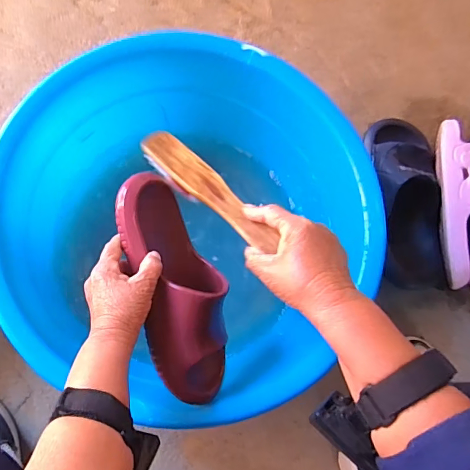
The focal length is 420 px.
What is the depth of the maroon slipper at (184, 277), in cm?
43.9
